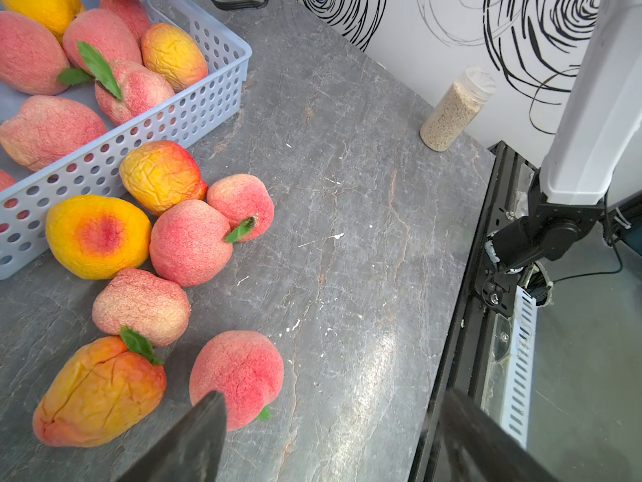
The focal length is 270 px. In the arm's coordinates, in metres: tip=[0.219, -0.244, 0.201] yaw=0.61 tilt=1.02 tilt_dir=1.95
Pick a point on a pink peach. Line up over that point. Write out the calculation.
Pink peach: pixel (239, 363)
Spot straight below the gripper: (269, 406)
Error right in the image ≈ -0.028 m
Error up in the image ≈ 0.026 m
Image right, in the arm's axes = (cos(yaw), sin(yaw)) = (cos(0.61), sin(0.61)) = (0.820, 0.573)
Image up, in the arm's axes = (-sin(yaw), cos(yaw)) = (-0.573, 0.820)
Move = error right × image right + error up × image up = -0.028 × (0.820, 0.573) + 0.026 × (-0.573, 0.820) = (-0.038, 0.005) m
Target = tip + move = (0.219, -0.244) + (-0.038, 0.005) = (0.181, -0.239) m
Length of the move = √((-0.038)² + 0.005²) = 0.038 m
Lined up to begin with (within 0.02 m)? 0.038 ≥ 0.02, so no
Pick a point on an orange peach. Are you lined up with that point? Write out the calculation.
Orange peach: pixel (98, 229)
Spot straight below the gripper: (269, 406)
Error right in the image ≈ -0.149 m
Error up in the image ≈ 0.115 m
Image right, in the arm's axes = (cos(yaw), sin(yaw)) = (cos(0.61), sin(0.61)) = (0.820, 0.573)
Image up, in the arm's axes = (-sin(yaw), cos(yaw)) = (-0.573, 0.820)
Move = error right × image right + error up × image up = -0.149 × (0.820, 0.573) + 0.115 × (-0.573, 0.820) = (-0.188, 0.009) m
Target = tip + move = (0.219, -0.244) + (-0.188, 0.009) = (0.031, -0.235) m
Length of the move = √((-0.188)² + 0.009²) = 0.188 m
Lined up (within 0.02 m)? 0.188 ≥ 0.02, so no
